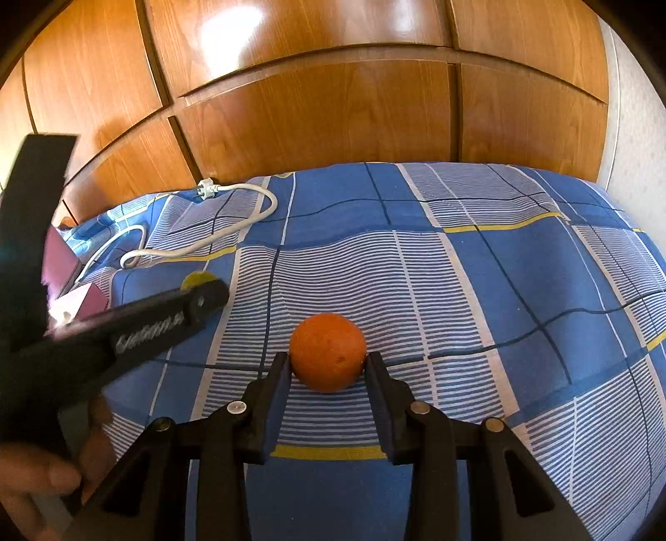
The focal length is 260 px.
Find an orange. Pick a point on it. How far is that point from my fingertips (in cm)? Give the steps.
Where the fingertips would meet: pixel (329, 360), depth ~ 12.9 cm
Orange: pixel (327, 346), depth ~ 11.1 cm
Forward = object depth - fingertip depth = 11.1 - 12.9 = -1.8 cm
Right of the fingertips ~ -0.1 cm
Down from the fingertips ~ -1.2 cm
Straight-line distance = sqrt(forward**2 + right**2 + down**2) = sqrt((-1.8)**2 + (-0.1)**2 + (-1.2)**2) = 2.2 cm
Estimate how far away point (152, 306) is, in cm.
8.3
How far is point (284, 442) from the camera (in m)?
0.11
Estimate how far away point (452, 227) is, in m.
0.19
